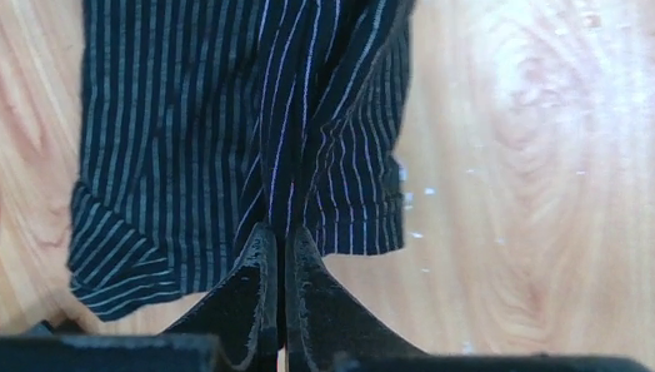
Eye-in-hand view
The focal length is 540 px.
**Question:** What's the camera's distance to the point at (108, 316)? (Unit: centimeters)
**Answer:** 23.6 centimeters

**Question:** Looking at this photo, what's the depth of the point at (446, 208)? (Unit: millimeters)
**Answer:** 200 millimeters

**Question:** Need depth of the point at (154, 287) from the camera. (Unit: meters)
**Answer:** 0.225 meters

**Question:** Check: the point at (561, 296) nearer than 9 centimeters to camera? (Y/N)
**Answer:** N

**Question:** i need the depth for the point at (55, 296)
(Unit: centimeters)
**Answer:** 24.5 centimeters

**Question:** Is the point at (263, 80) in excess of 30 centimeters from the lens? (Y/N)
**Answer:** N

